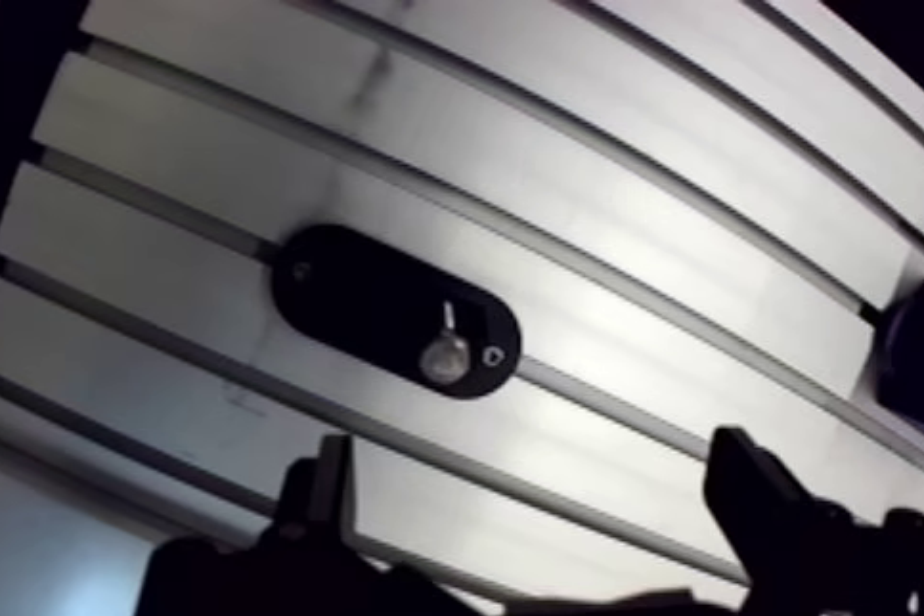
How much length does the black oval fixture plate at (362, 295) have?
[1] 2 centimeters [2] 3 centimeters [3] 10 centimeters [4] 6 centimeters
[3]
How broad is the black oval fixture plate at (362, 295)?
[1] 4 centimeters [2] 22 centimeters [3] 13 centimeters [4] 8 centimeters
[1]
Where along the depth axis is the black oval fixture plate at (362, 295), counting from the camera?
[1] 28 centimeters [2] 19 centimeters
[1]
